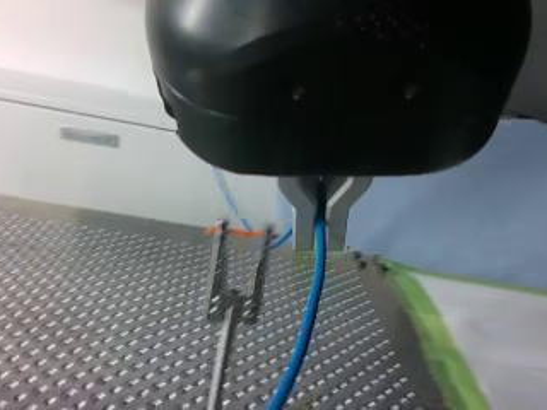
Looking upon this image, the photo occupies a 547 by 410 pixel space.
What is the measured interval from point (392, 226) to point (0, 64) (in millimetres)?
1016

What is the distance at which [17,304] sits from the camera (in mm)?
456

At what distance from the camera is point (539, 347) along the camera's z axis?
59.5 centimetres

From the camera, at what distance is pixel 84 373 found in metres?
0.390

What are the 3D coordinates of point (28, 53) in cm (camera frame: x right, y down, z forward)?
(-59.4, -36.6, 128.1)

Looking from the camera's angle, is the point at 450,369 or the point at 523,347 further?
the point at 523,347

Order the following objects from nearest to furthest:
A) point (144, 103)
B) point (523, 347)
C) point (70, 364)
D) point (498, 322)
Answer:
point (70, 364), point (523, 347), point (498, 322), point (144, 103)

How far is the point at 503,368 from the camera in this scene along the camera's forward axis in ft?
1.732

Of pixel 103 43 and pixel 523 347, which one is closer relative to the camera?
pixel 523 347

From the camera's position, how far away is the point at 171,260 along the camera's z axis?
0.596 metres

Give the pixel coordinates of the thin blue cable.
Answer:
[313, 301]

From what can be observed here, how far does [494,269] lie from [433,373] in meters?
0.448

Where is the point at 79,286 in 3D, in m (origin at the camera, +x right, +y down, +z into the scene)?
(-0.188, 0.079, 0.505)

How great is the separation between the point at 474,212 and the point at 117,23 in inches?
36.59

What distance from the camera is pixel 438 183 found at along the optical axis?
40.01 inches

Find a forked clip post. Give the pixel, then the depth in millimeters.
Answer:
[216, 275], 290 millimeters

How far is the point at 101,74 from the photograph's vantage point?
1.305 metres

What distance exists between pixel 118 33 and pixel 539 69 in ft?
3.218

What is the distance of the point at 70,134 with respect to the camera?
3.630ft
